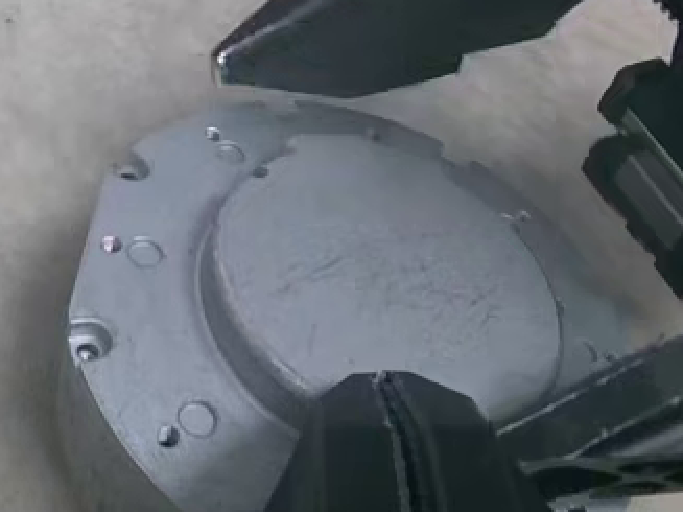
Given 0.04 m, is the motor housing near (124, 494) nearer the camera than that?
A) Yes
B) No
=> B
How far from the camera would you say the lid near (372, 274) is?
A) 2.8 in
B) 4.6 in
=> B
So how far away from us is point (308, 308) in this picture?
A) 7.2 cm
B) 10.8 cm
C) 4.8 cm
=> B
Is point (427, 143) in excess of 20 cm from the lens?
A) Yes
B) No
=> B
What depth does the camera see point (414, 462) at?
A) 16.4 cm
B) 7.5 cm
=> B
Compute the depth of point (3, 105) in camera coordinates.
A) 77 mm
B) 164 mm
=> B
